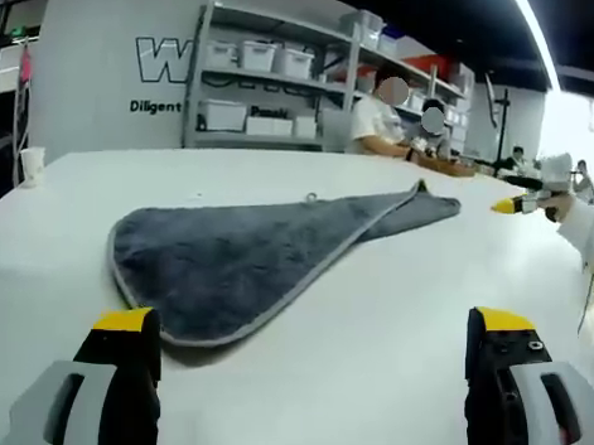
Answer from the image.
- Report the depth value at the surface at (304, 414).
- 0.5ft.
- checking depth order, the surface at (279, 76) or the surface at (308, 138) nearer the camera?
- The surface at (279, 76).
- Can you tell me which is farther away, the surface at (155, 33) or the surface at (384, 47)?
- The surface at (384, 47).
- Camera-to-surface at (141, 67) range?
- 6.3ft.
